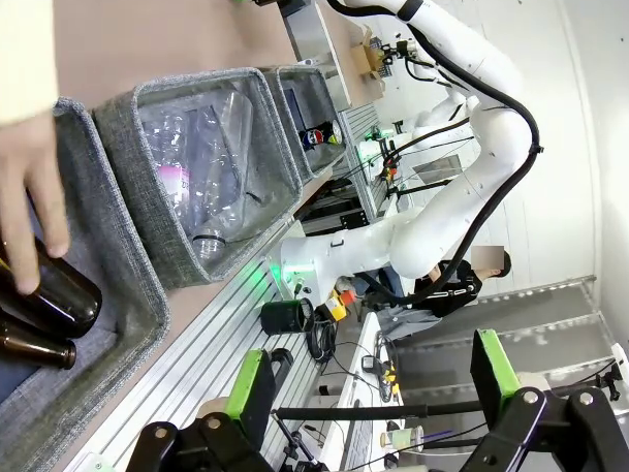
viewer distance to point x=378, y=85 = 2.69 metres
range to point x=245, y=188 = 0.59 metres
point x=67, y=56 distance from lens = 0.33 metres
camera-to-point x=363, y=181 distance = 1.87 metres
